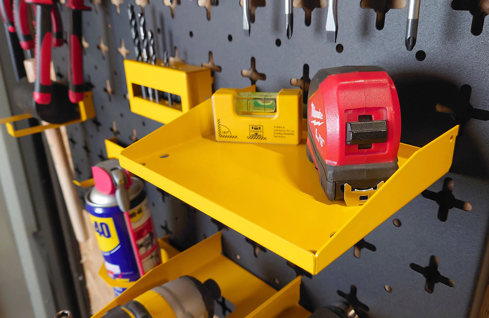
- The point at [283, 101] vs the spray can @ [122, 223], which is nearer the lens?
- The point at [283, 101]
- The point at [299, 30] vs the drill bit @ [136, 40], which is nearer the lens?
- The point at [299, 30]
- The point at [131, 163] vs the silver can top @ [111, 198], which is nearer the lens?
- The point at [131, 163]
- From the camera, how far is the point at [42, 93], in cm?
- Approximately 64.8 centimetres
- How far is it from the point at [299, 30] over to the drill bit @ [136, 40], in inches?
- Approximately 8.5 inches
